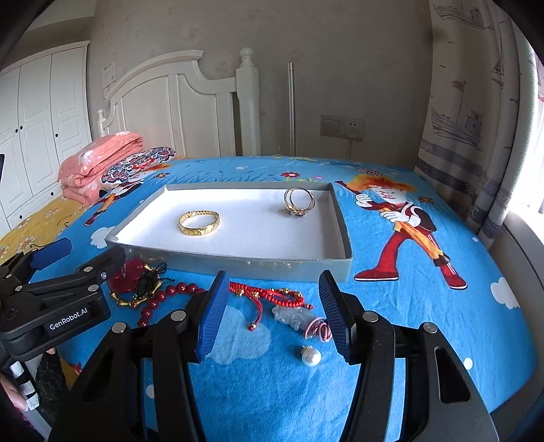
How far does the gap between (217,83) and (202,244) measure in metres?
0.854

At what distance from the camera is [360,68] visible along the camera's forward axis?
0.585 metres

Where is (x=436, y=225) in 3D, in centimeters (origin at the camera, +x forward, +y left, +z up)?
(26.6, -26.5, -0.2)

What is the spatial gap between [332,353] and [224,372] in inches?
3.24

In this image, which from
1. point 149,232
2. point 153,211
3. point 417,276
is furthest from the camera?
point 153,211

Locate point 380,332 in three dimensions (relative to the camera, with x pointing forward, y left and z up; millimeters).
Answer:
(63, -40, -40)

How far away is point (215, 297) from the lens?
0.092 metres

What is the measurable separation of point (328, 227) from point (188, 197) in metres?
0.234

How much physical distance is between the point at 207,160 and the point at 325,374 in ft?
1.784

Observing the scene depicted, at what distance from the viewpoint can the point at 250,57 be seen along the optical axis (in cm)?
66.5

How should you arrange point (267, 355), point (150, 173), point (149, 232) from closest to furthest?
point (267, 355) → point (149, 232) → point (150, 173)

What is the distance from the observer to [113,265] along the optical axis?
0.402 ft

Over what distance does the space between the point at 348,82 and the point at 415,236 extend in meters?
0.693

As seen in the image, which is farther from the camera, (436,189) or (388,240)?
(436,189)

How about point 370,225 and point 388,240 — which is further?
point 370,225

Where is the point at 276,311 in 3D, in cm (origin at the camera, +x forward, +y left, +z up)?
(16.0, -0.3, -7.0)

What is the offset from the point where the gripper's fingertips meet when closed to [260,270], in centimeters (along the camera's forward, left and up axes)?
(6.3, 1.3, -0.6)

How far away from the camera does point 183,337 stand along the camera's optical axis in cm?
6.7

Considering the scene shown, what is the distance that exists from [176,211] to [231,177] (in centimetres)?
16.6

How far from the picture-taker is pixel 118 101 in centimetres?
101.5

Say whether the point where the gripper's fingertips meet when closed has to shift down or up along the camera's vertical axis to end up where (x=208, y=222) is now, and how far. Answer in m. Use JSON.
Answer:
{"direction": "up", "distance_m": 0.040}

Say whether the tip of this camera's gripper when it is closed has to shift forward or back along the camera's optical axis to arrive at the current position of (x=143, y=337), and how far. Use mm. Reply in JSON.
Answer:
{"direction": "back", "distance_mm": 65}

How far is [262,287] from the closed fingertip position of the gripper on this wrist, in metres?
0.070

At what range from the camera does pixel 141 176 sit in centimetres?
48.5

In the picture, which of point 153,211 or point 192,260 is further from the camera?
point 153,211

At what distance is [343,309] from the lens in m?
0.081

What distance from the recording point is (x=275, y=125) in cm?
84.1
